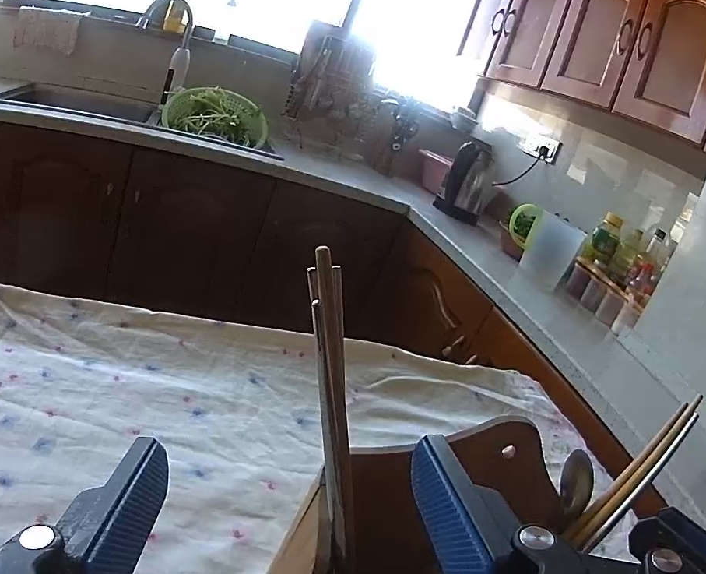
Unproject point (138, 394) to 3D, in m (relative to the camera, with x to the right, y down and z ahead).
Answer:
(-0.174, 0.087, 0.359)

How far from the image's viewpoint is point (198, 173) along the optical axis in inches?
42.06

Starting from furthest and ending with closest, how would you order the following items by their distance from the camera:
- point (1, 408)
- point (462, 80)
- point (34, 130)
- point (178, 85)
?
point (462, 80), point (178, 85), point (34, 130), point (1, 408)

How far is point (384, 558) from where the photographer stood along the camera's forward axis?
0.205 m

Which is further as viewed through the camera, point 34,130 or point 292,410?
point 34,130

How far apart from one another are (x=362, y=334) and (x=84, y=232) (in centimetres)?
79.9

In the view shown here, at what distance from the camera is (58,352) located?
0.358 metres

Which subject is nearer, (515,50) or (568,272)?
(568,272)

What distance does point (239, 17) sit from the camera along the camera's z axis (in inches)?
60.13

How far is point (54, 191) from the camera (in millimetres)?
964

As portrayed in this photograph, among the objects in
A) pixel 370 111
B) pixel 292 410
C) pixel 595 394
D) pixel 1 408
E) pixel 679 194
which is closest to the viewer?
pixel 1 408

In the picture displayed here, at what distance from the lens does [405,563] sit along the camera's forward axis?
206mm

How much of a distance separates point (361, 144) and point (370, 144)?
0.107ft

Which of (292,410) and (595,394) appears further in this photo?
(595,394)

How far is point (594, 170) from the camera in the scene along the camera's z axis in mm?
1367

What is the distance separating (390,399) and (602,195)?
3.866ft

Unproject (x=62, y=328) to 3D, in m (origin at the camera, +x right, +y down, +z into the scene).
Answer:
(-0.262, 0.035, 0.378)

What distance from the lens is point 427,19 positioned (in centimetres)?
174.8

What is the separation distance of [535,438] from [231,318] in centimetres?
116.5

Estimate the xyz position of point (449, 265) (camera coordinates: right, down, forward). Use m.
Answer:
(0.217, -0.048, 1.068)

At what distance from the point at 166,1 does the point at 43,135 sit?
71.2 cm

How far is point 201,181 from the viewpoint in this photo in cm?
108.2

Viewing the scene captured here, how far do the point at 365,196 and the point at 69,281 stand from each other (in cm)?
79.7
